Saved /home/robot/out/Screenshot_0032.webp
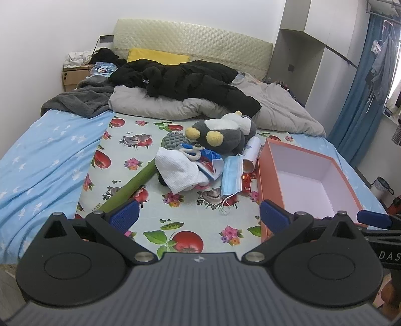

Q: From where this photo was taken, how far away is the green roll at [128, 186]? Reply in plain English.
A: The distance from the camera to the green roll at [128, 186] is 45.6 cm.
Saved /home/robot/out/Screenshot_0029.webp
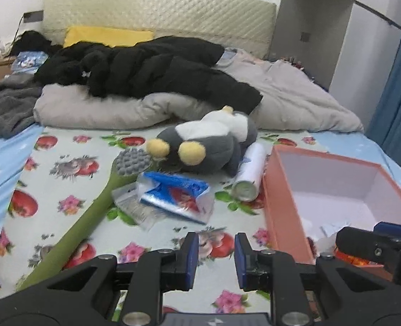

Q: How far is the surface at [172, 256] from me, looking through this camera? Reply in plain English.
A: The camera depth at the surface at [172, 256] is 10.0 cm.
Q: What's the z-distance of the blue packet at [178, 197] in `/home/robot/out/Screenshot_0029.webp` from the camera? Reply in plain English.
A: The camera's distance to the blue packet at [178, 197] in `/home/robot/out/Screenshot_0029.webp` comes out to 53.6 cm.
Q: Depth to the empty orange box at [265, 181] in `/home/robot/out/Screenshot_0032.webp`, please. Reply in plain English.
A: From the lens, the empty orange box at [265, 181] in `/home/robot/out/Screenshot_0032.webp` is about 53.2 cm away.
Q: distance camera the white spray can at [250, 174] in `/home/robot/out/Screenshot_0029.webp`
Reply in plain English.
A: From where the picture was taken, the white spray can at [250, 174] in `/home/robot/out/Screenshot_0029.webp` is about 59.5 cm away.
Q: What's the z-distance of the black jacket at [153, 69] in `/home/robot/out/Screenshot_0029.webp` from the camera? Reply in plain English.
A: The black jacket at [153, 69] in `/home/robot/out/Screenshot_0029.webp` has a depth from the camera of 83.0 cm.
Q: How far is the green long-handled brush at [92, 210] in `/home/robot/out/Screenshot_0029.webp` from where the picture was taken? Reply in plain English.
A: The camera is separated from the green long-handled brush at [92, 210] in `/home/robot/out/Screenshot_0029.webp` by 47.0 cm.
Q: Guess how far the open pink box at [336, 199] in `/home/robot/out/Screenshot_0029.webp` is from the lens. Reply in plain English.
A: The photo places the open pink box at [336, 199] in `/home/robot/out/Screenshot_0029.webp` at a depth of 63.2 cm.
